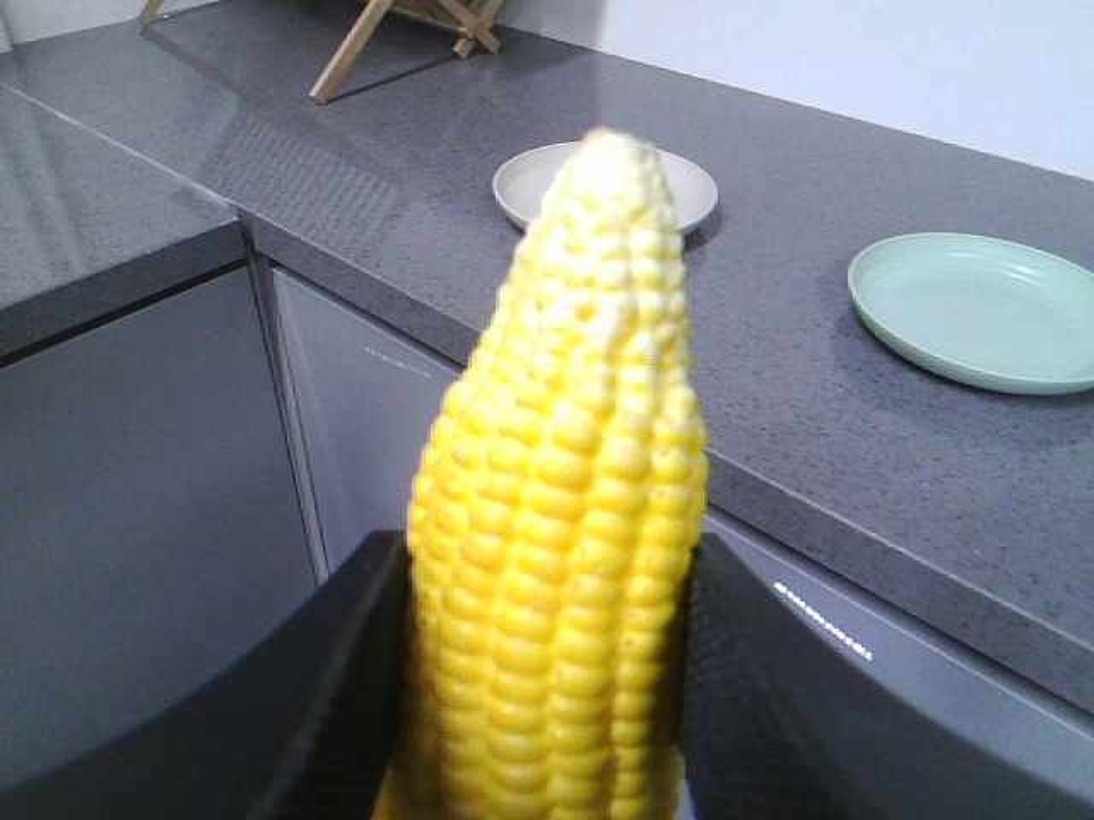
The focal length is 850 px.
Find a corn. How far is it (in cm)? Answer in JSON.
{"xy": [559, 494], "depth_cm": 9.7}
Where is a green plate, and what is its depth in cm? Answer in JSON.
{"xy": [985, 311], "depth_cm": 65.5}
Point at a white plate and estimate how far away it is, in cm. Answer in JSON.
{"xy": [522, 180], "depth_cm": 81.8}
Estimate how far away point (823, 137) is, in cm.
94.6
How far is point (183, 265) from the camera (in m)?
0.754
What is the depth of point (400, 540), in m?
0.111
